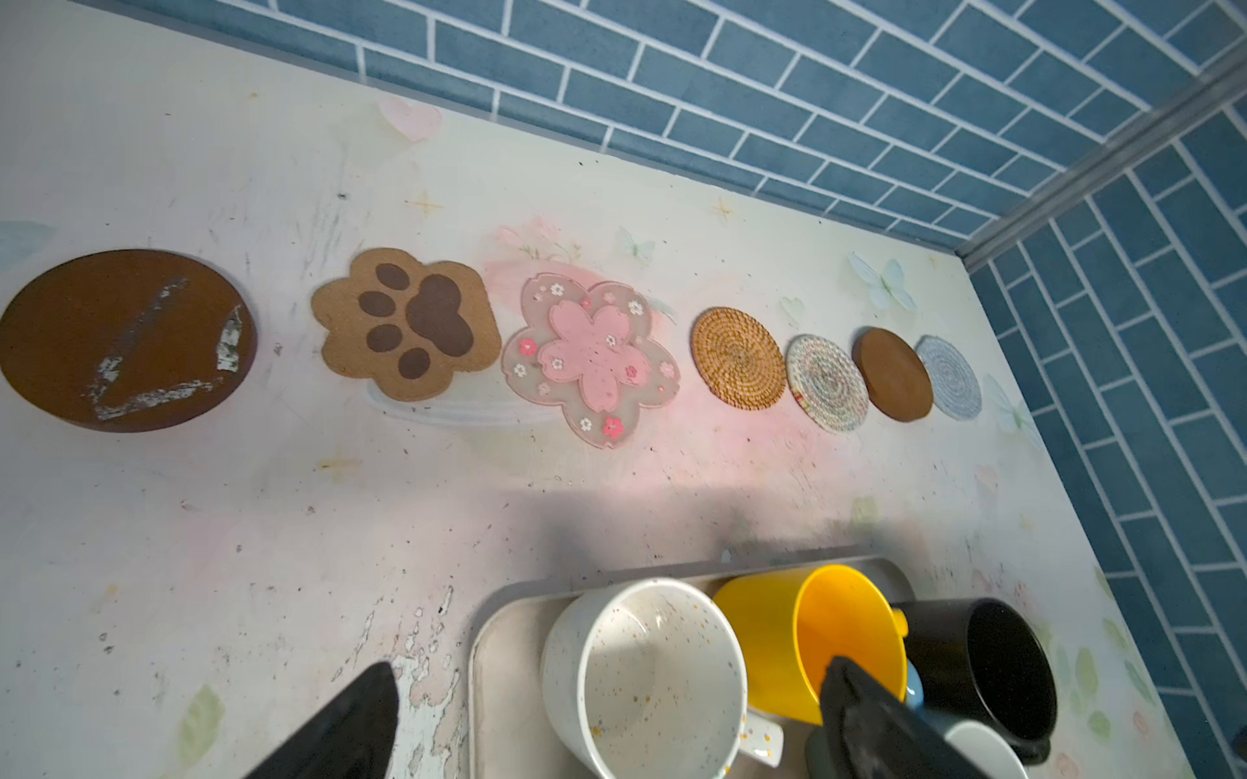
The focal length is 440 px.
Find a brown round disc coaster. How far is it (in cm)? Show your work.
Location: (127, 333)
Opposite edges: (128, 250), (128, 432)
Apparent span = 432 − 250 = 182 px
Actual span ≈ 11.0 cm
Depth = focal length × actual span ÷ apparent span = 440 × 11.0 ÷ 182 = 26.6 cm
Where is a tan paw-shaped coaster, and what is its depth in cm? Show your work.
Location: (404, 315)
Opposite edges: (379, 249), (427, 398)
Apparent span = √((427 − 379)² + (398 − 249)²) = 157 px
Actual span ≈ 11.9 cm
Depth = focal length × actual span ÷ apparent span = 440 × 11.9 ÷ 157 = 33.4 cm
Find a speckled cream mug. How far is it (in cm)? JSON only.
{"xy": [643, 663], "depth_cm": 28.8}
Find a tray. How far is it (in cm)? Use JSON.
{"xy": [517, 748], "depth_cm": 25.3}
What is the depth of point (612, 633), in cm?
29.0
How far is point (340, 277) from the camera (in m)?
0.315
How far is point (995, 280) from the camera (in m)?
0.689
